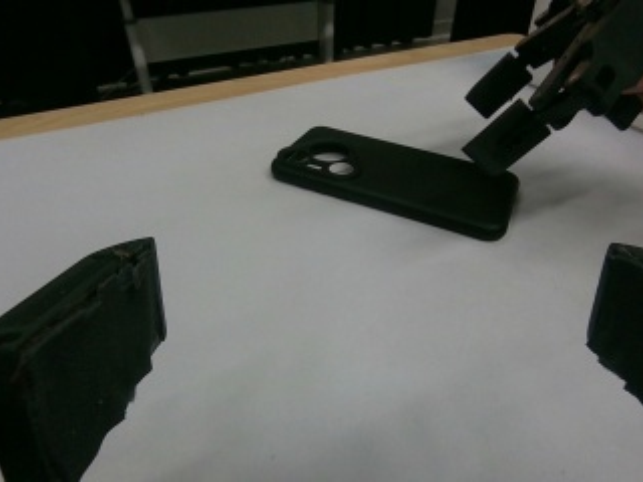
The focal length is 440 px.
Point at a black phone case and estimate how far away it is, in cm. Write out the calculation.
Pixel: (418, 185)
Edges: (286, 148), (511, 210)
Apparent span = sqrt((511 - 286)^2 + (210 - 148)^2) = 233 px
Actual span: about 16.0 cm
Distance from the camera = focal length * actual span / apparent span = 440 * 16.0 / 233 = 30.2 cm
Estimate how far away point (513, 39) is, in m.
0.645
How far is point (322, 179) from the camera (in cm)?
29.5
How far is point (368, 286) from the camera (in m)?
0.233
